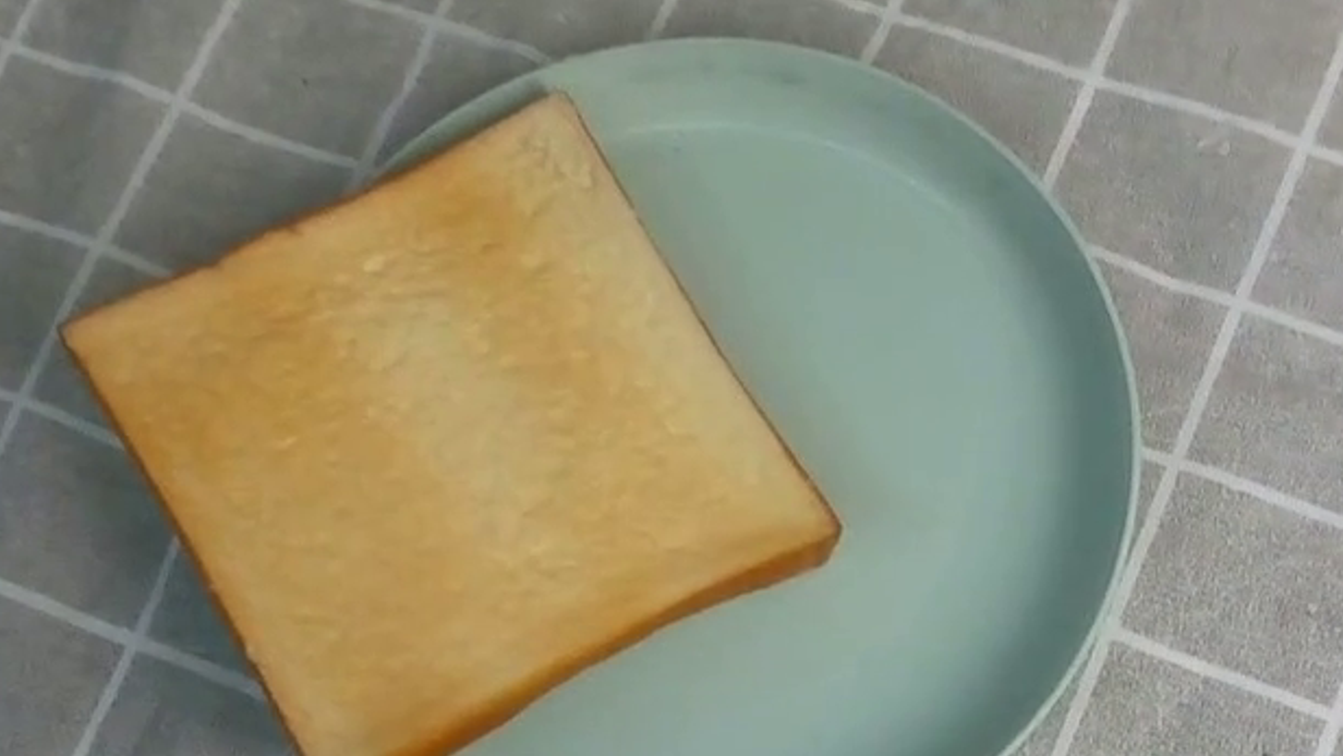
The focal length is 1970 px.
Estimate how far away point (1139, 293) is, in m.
0.428
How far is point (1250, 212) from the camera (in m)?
0.430
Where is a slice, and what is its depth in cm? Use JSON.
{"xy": [469, 467], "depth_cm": 39.7}
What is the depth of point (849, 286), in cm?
43.0
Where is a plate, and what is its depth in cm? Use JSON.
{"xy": [770, 739], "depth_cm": 40.8}
